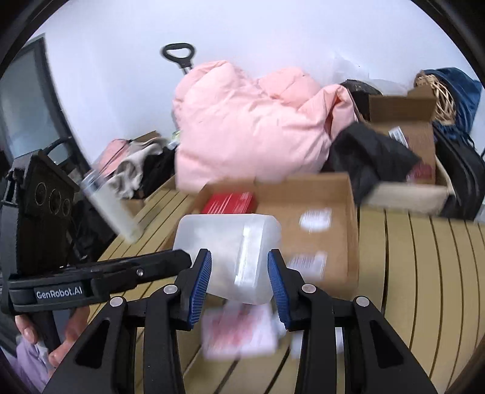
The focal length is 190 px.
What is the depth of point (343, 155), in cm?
34.7
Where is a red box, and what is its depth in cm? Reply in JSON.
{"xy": [224, 203], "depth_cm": 39.5}
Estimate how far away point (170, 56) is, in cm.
49.1
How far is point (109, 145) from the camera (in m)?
1.147
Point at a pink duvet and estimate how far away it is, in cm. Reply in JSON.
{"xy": [272, 128], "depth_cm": 33.4}
